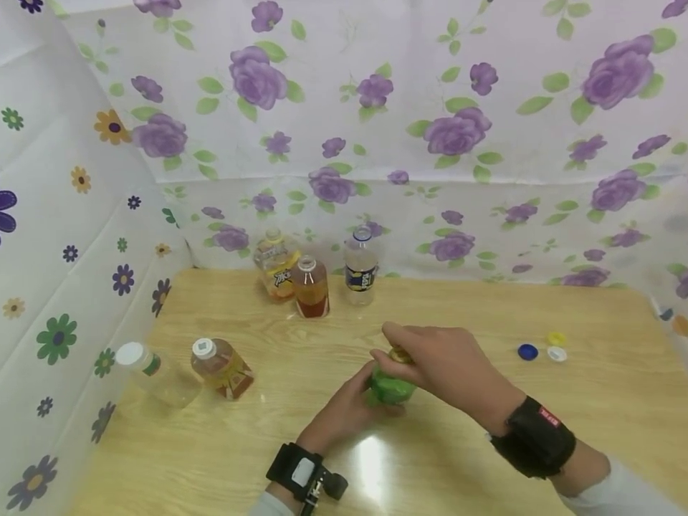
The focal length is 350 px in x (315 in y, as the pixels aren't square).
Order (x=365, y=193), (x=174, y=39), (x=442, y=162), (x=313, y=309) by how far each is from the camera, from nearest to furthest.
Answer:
(x=174, y=39) < (x=442, y=162) < (x=365, y=193) < (x=313, y=309)

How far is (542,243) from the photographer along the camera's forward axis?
68.6 centimetres

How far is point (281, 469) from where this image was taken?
45.5cm

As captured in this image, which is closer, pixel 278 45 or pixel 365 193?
pixel 278 45

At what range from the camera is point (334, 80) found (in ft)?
1.56

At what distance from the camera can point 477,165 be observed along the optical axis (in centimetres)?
56.7

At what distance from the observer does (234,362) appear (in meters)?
0.54

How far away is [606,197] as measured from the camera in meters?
0.60

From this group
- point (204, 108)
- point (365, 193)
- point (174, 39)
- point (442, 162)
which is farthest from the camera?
point (365, 193)

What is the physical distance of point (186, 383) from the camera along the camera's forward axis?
62.7cm

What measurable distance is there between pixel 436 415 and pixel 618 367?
0.36 meters

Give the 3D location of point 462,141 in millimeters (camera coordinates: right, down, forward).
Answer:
(172, -189, 534)

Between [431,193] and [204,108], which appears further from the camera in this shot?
[431,193]

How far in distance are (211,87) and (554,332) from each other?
758 mm

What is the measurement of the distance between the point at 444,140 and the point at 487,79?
97 millimetres

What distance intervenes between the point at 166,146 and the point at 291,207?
0.781 ft

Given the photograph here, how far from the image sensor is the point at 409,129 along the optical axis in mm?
524

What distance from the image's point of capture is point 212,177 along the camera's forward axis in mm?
591

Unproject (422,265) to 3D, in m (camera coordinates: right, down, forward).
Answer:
(0.163, 0.019, 0.759)

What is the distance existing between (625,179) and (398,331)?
0.47 metres

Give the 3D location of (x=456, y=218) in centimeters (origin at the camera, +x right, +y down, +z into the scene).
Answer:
(20.2, -7.9, 66.1)

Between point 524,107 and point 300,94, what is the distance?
0.30 m

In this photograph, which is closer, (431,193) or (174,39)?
(174,39)
